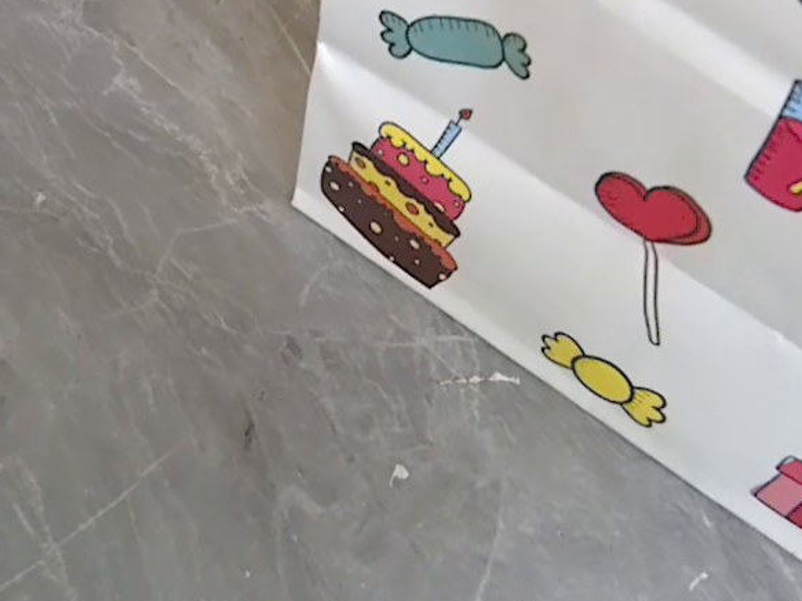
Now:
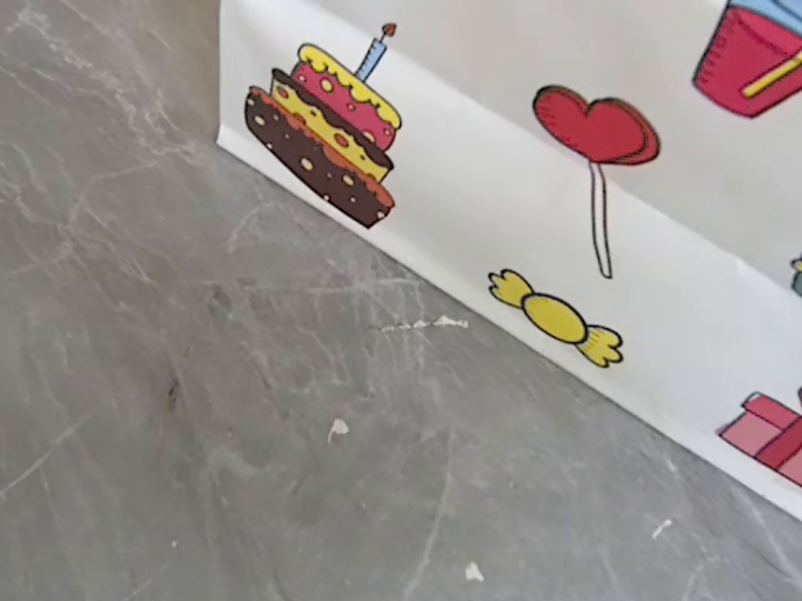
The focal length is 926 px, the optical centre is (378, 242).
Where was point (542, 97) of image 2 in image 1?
[604, 181]
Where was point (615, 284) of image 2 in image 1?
[661, 350]
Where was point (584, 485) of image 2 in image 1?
[626, 537]
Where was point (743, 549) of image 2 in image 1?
out of view
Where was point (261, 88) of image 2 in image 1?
[339, 158]
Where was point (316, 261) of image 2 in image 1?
[380, 316]
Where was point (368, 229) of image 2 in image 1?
[430, 289]
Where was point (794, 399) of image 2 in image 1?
out of view
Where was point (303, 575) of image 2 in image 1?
out of view
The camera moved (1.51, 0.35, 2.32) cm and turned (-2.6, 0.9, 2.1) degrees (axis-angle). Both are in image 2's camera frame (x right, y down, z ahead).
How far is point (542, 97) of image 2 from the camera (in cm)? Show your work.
Match in image 1: (604, 181)
Lens distortion: small, but non-square pixels can throw off triangulation
Estimated depth ≈ 19.4 cm
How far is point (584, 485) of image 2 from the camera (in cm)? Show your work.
Match in image 1: (626, 537)
Lens distortion: small, but non-square pixels can throw off triangulation
Estimated depth ≈ 25.5 cm
